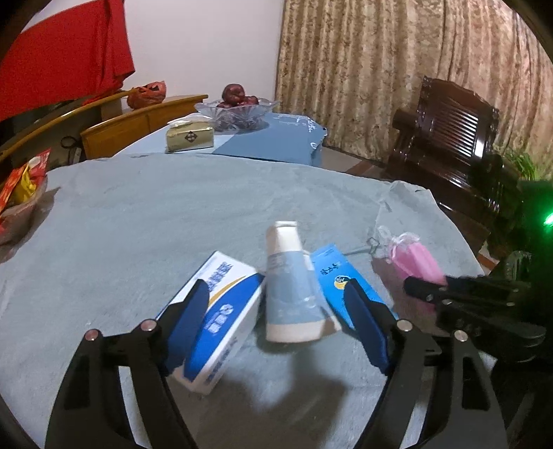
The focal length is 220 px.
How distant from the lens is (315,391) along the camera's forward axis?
120 mm

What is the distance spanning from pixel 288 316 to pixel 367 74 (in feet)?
7.210

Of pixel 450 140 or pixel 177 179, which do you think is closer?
pixel 177 179

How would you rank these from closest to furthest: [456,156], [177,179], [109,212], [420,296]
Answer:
[420,296]
[109,212]
[177,179]
[456,156]

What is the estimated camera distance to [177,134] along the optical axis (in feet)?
1.447

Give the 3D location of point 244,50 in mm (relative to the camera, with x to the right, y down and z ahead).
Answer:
(-312, -1684, 1573)

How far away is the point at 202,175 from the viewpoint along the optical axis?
36.0 centimetres

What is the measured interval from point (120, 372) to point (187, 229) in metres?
0.184

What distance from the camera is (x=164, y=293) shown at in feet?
0.587

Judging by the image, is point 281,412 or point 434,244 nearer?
point 281,412

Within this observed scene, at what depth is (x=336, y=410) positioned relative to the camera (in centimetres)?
10.6

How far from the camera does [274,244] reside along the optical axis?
133 mm

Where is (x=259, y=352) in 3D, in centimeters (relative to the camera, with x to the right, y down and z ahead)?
(-1.3, 9.8, 14.4)

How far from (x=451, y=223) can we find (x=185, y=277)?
1.271ft

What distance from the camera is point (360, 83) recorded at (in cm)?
161.7

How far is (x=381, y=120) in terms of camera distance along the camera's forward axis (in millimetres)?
1696

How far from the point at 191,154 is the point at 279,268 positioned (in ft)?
1.299
